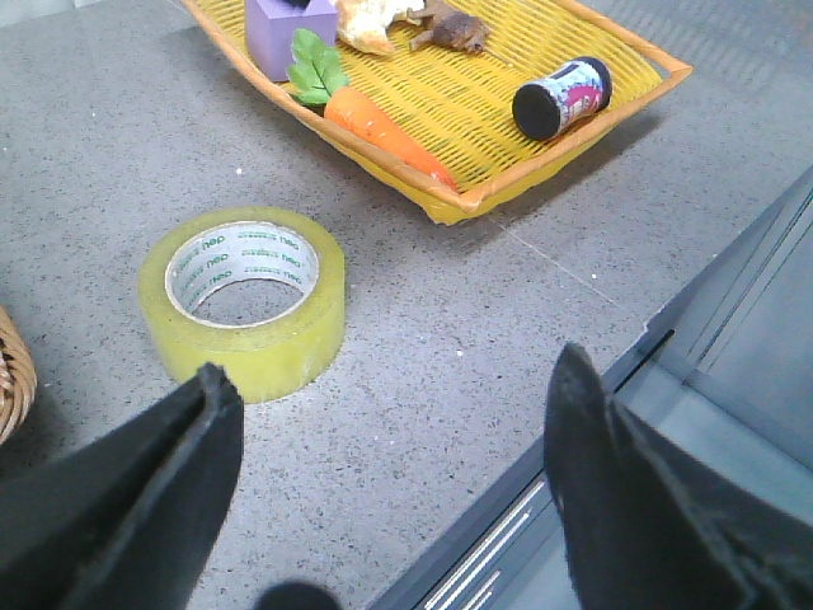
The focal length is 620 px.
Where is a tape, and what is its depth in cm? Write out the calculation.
Location: (272, 356)
Opposite edges: (141, 305), (343, 305)
Span in pixels = 343 - 141 = 202 px
Actual span ~ 10.4 cm
Distance = focal length * actual span / span in pixels = 620 * 10.4 / 202 = 31.9 cm
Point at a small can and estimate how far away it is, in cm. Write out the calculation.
Location: (549, 102)
Opposite edges: (515, 121), (610, 74)
Span in pixels = sqrt((610 - 515)**2 + (121 - 74)**2) = 106 px
Actual span ~ 8.8 cm
Distance = focal length * actual span / span in pixels = 620 * 8.8 / 106 = 51.5 cm
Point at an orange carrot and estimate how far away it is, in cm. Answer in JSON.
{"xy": [348, 107], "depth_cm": 47.2}
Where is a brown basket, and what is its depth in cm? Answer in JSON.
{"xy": [18, 378], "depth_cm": 26.9}
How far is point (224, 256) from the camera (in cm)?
38.4
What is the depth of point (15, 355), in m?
0.28
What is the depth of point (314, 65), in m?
0.50
